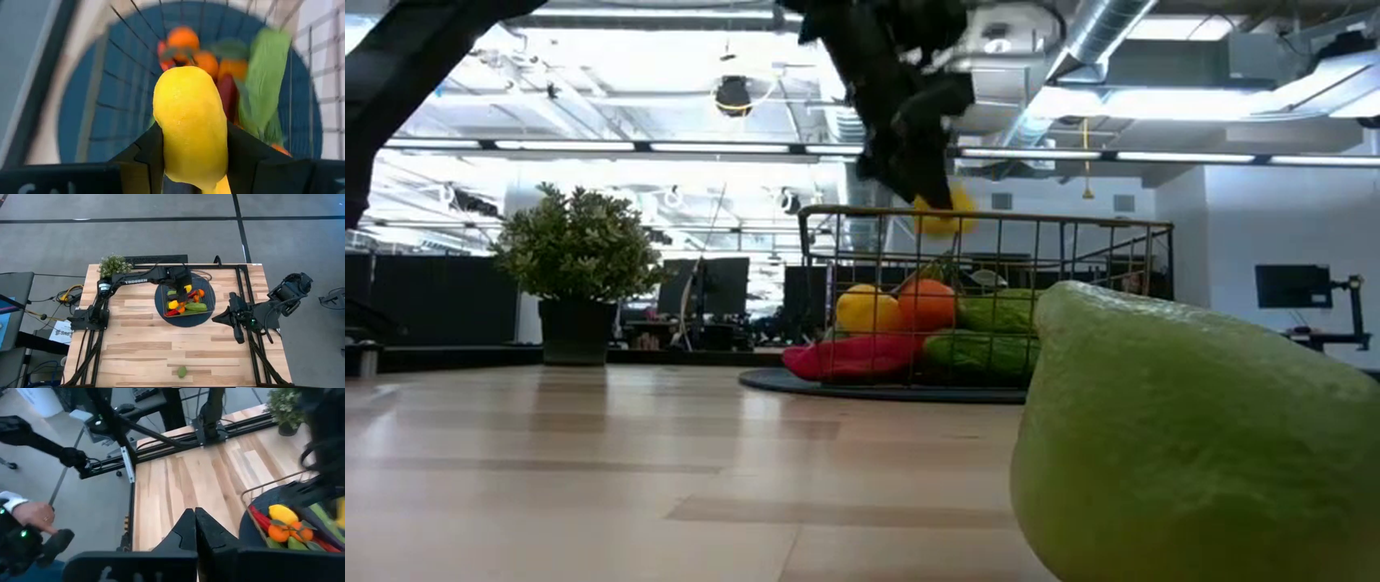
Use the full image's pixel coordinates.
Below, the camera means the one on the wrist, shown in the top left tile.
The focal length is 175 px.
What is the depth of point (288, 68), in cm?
25.5
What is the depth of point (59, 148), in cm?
26.2
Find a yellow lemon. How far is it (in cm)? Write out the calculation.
Location: (188, 124)
Edge pixels: (162, 132), (227, 128)
Span in pixels = √((227 − 162)² + (132 − 128)²) = 65 px
Actual span ≈ 3.2 cm
Depth = focal length × actual span / span in pixels = 175 × 3.2 / 65 = 8.6 cm
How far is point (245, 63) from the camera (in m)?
0.213
